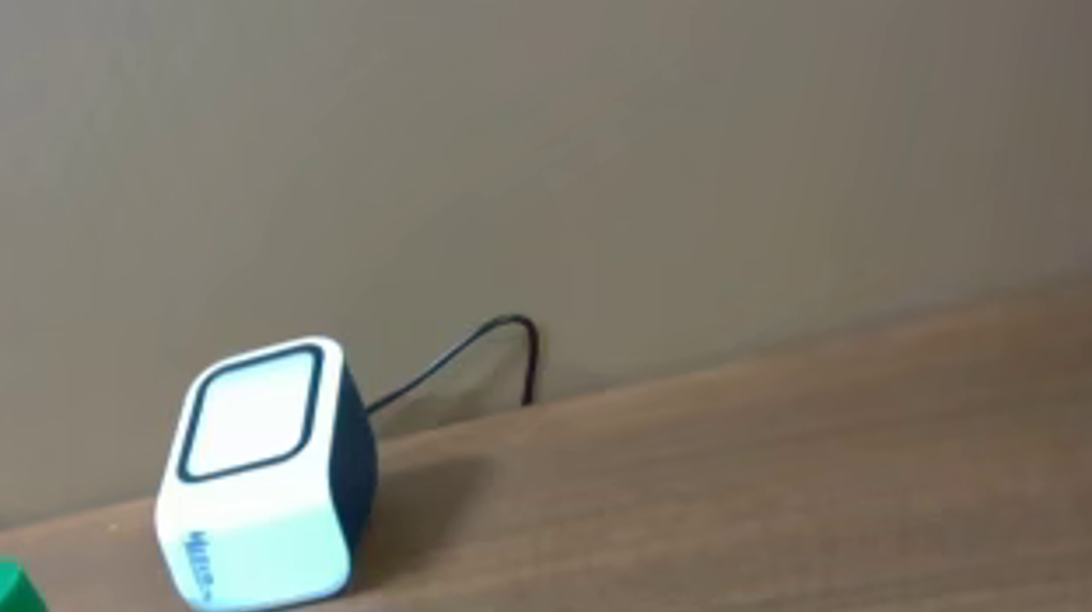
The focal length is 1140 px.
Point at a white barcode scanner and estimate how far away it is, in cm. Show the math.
Position in the image: (271, 459)
Edges: (157, 500), (377, 456)
Span in the image = sqrt((377 - 157)**2 + (500 - 456)**2) = 224 px
Physical span ~ 10.7 cm
Depth = focal length * physical span / span in the image = 1140 * 10.7 / 224 = 54.5 cm
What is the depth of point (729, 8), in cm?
54.2
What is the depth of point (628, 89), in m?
0.57
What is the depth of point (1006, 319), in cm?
55.6
